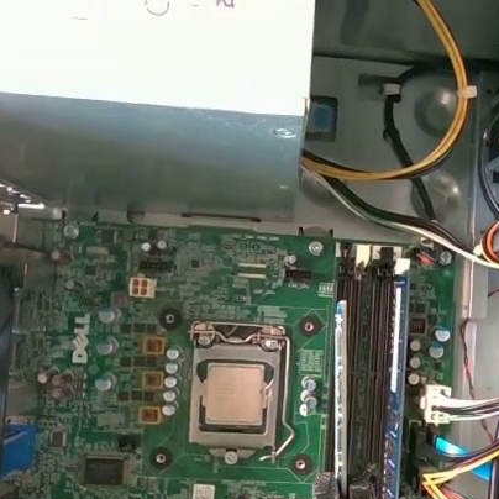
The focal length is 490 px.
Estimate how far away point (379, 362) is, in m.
0.266
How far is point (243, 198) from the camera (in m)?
0.228
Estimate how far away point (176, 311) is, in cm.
26.5
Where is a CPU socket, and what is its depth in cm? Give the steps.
Position in the image: (242, 358)
Edges: (240, 456), (242, 324)
Span in pixels = √((242 − 240)² + (456 − 324)²) = 132 px
Physical span ≈ 7.1 cm
Distance = focal length × physical span ÷ span in pixels = 490 × 7.1 ÷ 132 = 26.4 cm
